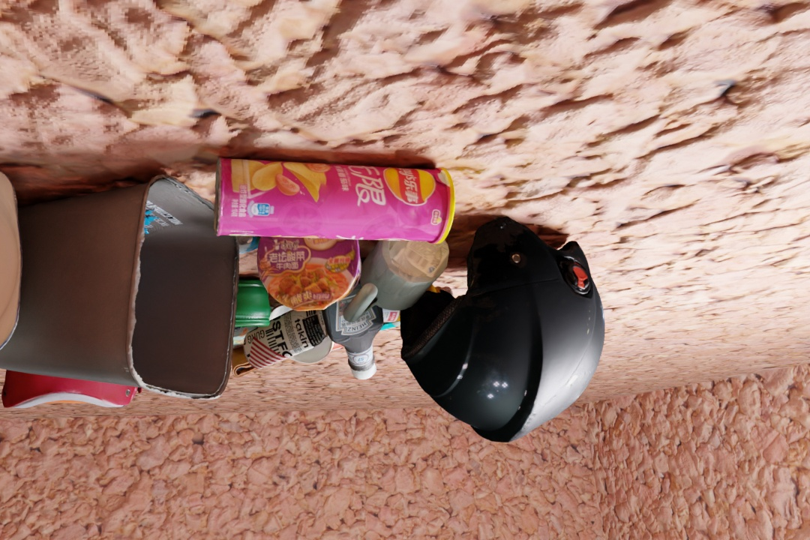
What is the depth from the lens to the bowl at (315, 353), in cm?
109.2
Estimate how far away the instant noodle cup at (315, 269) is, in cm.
75.6
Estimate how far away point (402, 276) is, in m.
0.763
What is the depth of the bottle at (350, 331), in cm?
93.0
